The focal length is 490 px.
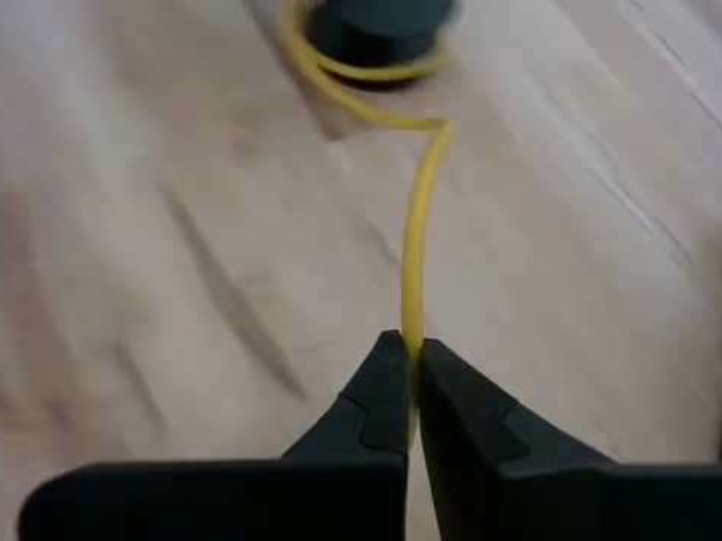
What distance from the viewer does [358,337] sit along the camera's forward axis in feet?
0.595

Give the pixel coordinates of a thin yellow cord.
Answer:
[414,226]

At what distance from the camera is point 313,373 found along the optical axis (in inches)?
6.81

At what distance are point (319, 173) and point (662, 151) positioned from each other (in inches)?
7.23

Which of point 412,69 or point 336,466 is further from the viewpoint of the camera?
point 412,69

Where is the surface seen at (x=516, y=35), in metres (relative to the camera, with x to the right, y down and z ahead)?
(0.086, -0.130, 0.268)

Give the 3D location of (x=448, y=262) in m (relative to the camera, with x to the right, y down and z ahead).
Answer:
(0.036, -0.003, 0.202)

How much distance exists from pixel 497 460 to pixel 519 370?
13.8 centimetres

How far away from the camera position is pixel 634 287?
0.704ft

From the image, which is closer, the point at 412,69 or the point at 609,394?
the point at 609,394

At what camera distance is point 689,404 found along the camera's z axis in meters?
0.196

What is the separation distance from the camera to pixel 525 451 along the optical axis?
5.9cm

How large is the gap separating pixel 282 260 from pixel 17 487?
0.108 meters

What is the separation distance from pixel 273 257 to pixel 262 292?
1.5cm

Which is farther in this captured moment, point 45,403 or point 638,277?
point 638,277

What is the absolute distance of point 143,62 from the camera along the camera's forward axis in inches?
8.38

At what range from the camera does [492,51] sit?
0.258m

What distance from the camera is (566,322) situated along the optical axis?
0.201 metres
